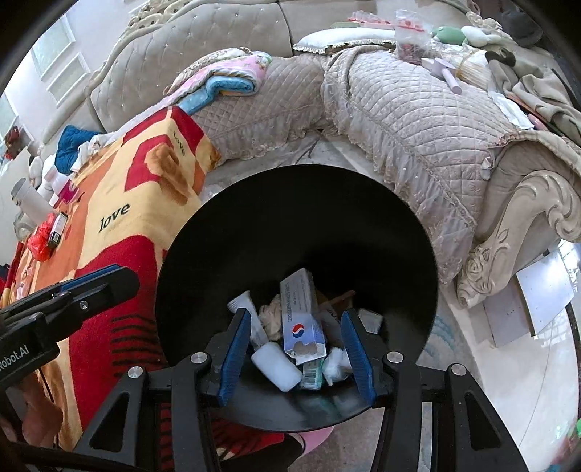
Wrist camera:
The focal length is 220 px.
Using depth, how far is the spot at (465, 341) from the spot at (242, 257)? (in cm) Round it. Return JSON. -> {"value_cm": 62}
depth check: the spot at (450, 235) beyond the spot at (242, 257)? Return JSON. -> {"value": true}
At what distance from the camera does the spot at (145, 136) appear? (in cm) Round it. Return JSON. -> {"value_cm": 31}
